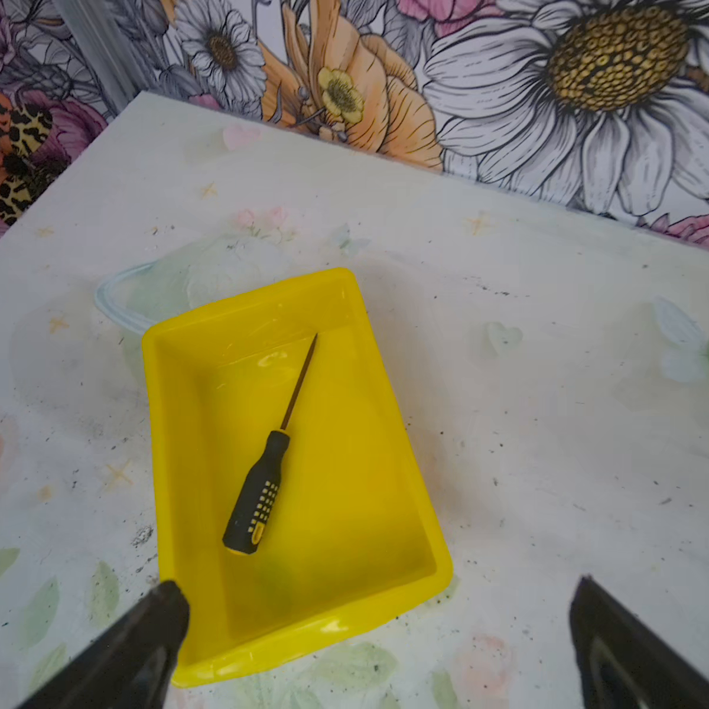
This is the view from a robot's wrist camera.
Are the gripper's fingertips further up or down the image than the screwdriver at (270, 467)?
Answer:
The gripper's fingertips are further down in the image.
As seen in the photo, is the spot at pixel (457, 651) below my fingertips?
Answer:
Yes.
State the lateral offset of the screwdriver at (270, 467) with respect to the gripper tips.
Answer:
About 0.084 metres left.
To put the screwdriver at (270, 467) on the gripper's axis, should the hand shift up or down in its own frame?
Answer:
Go down.
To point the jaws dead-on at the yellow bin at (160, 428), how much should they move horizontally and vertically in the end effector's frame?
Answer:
The gripper should go 0.157 metres left and 0.081 metres down.
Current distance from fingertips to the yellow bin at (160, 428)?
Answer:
My estimate: 0.256 metres.
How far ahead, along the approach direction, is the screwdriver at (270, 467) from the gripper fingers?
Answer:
0.199 metres along the approach axis.
